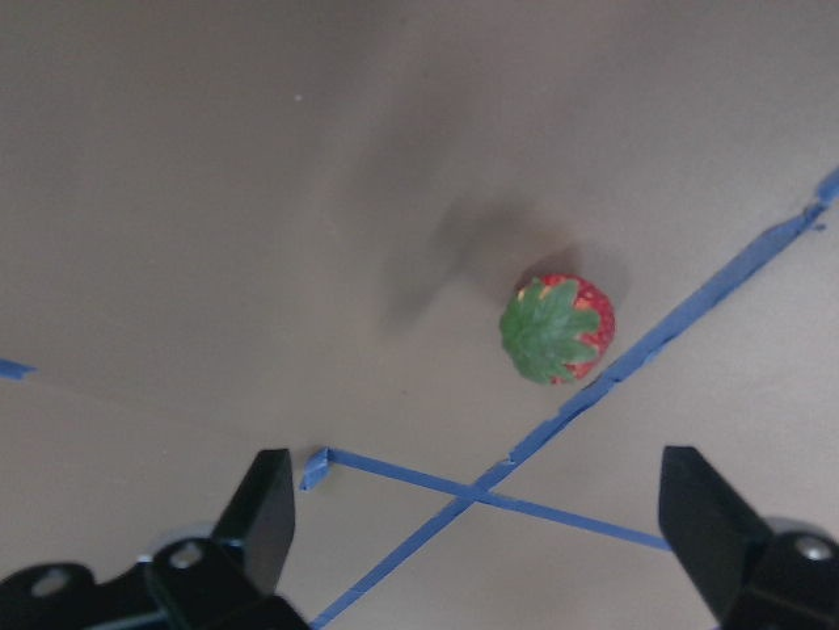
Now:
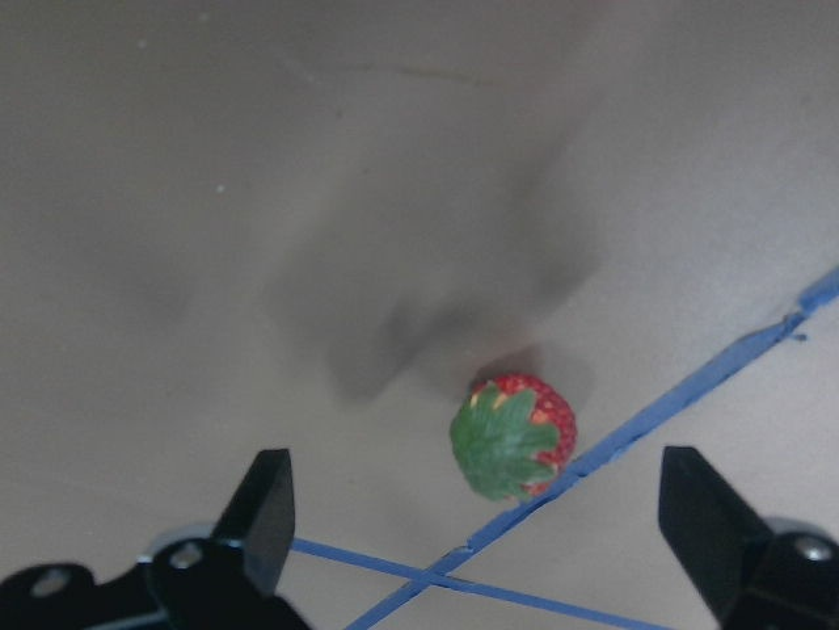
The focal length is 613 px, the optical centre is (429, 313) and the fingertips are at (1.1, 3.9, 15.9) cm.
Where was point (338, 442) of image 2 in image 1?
[392, 352]
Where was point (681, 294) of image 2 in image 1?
[707, 189]
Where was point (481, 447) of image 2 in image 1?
[530, 332]
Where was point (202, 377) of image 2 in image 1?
[271, 286]
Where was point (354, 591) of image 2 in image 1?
[402, 511]
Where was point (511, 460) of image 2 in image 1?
[558, 340]
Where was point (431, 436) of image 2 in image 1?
[479, 341]
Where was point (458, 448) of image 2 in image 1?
[507, 337]
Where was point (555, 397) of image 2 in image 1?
[595, 290]
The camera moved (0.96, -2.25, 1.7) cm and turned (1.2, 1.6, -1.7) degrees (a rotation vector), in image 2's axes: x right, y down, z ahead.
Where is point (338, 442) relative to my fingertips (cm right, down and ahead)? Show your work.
Same point in image 1: (392, 352)
Lens distortion: small
Without the rotation = (392, 352) rotated by (-1.2, -1.6, 1.7) degrees = (373, 364)
Shift in y = 364 - 442 = -78 px
Pixels from centre = 364 - 313 = 51 px
Depth = (focal length * move down - pixels from centre * move ahead) / shift = (613 * (-2.25) - 51 * 1.7) / (-78) = (-1379.25 - 86.7) / (-78) = -1465.95 / (-78) = 18.8 cm
Right of the camera = (x - centre x) * depth / focal length = (338 - 429) * 18.8 / 613 = -2.8 cm
Down from the camera = (y - centre y) * depth / focal length = (442 - 313) * 18.8 / 613 = 4.0 cm
Offset = (right, down, depth) - fingertips = (-2.8, 4.0, 18.8) - (1.1, 3.9, 15.9) = (-3.9, 0.1, 2.9) cm
Between the fingers? no
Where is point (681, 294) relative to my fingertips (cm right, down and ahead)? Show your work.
Same point in image 1: (707, 189)
Lens distortion: small
Without the rotation = (707, 189) rotated by (-1.2, -1.6, 1.7) degrees = (689, 212)
Shift in y = 212 - 294 = -82 px
Pixels from centre = 212 - 313 = -101 px
Depth = (focal length * move down - pixels from centre * move ahead) / shift = (613 * (-2.25) - (-101) * 1.7) / (-82) = (-1379.25 - (-171.7)) / (-82) = -1207.55 / (-82) = 14.7 cm
Right of the camera = (x - centre x) * depth / focal length = (681 - 429) * 14.7 / 613 = 6.0 cm
Down from the camera = (y - centre y) * depth / focal length = (294 - 313) * 14.7 / 613 = -0.5 cm
Offset = (right, down, depth) - fingertips = (6.0, -0.5, 14.7) - (1.1, 3.9, 15.9) = (4.9, -4.4, -1.2) cm
Between the fingers? no
